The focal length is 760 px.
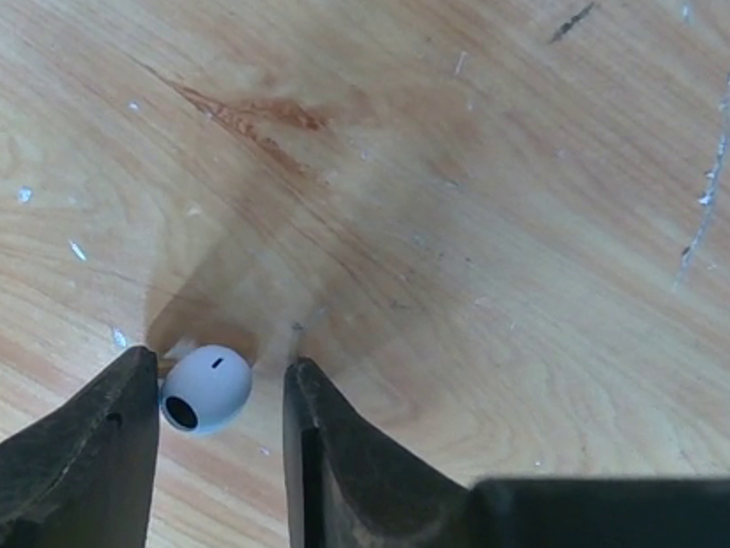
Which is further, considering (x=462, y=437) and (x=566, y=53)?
(x=462, y=437)

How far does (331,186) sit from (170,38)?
0.114 ft

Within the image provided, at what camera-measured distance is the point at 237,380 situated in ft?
0.478

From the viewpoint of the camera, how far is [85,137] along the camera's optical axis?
0.395ft

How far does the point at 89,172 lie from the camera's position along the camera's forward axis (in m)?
0.124

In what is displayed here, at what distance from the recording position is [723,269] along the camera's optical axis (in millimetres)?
134

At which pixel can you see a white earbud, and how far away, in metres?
[207, 391], 0.142 metres

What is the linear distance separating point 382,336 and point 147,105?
6.0 centimetres

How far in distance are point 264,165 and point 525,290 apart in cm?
5.1

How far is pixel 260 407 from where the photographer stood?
156mm

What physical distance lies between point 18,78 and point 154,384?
6.0cm

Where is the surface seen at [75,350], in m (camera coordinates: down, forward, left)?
(0.016, 0.148, 0.059)

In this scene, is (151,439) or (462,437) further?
(462,437)

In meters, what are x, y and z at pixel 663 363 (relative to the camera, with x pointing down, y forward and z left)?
(0.016, 0.147, -0.053)

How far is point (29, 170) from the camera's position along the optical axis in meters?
0.124

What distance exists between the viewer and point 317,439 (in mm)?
98

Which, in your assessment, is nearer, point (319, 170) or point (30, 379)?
point (319, 170)

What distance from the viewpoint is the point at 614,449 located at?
0.161 metres
